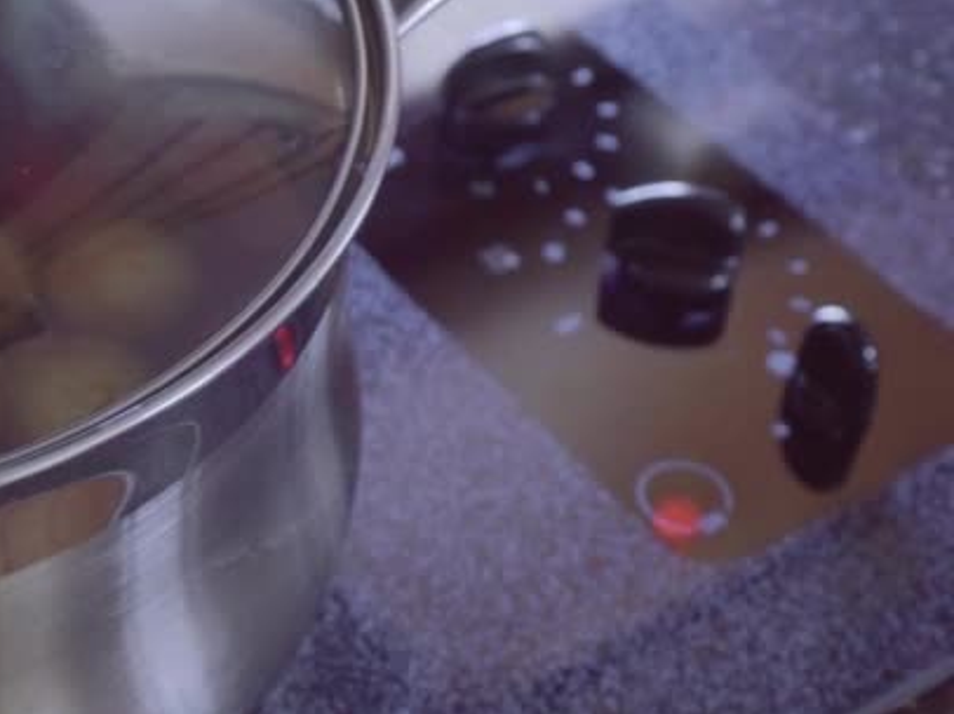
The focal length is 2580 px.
* **depth of the cooktop control knob at (830, 400) (millimetres):** 677
* **camera range to the spot at pixel (78, 5) (millimetres):** 577
* **range to the black control panel (millimetres):** 705
* **the spot at pixel (536, 106) depth (from camera) (millimetres):** 749
* **greater camera distance (the spot at pixel (863, 254), the spot at pixel (52, 604)):** spot at pixel (863, 254)
